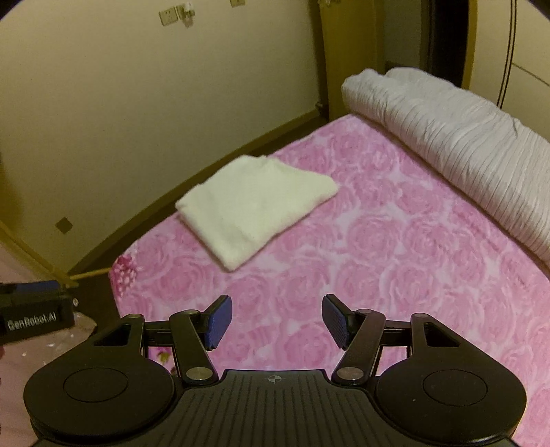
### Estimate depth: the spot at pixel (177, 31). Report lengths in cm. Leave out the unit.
89.1

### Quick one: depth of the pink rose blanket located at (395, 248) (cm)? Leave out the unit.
49.0

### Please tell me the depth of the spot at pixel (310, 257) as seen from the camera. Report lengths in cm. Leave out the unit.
50.5

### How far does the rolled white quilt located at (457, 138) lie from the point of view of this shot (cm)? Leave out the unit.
49.2

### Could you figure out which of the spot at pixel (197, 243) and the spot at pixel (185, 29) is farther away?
spot at pixel (185, 29)

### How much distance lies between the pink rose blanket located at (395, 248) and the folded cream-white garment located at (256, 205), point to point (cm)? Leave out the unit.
31.7

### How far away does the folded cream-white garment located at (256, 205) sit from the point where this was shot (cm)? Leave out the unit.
58.1

